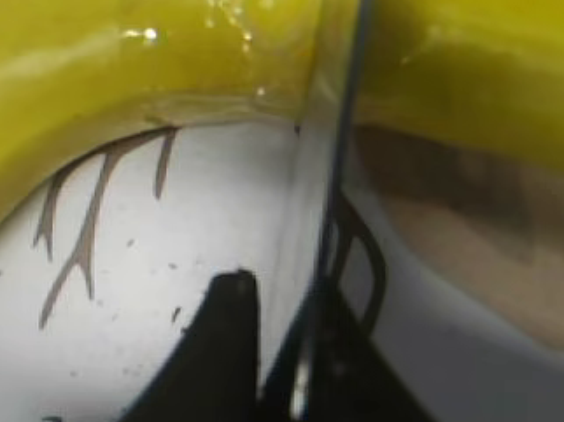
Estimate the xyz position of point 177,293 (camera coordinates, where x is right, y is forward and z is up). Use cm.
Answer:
(-1.9, 15.6, -1.5)

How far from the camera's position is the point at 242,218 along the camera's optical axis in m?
0.155

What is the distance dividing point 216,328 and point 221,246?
5.4 cm

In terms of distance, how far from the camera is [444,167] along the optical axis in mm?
153

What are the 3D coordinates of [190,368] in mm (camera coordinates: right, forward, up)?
(-10, 93, -17)

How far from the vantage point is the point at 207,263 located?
0.511 ft

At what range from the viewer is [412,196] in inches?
6.01

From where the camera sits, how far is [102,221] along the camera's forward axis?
15.7 centimetres

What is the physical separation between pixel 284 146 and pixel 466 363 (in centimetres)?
4.9

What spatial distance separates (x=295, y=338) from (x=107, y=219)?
0.065m

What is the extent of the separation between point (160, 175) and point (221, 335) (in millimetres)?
62

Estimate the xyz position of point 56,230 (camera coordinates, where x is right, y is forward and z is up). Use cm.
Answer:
(-4.1, 15.7, -0.3)

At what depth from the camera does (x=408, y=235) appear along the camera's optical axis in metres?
0.153

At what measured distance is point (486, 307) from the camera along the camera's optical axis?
152 mm

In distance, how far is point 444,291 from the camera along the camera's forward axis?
152 mm

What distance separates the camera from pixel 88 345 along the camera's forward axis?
157mm
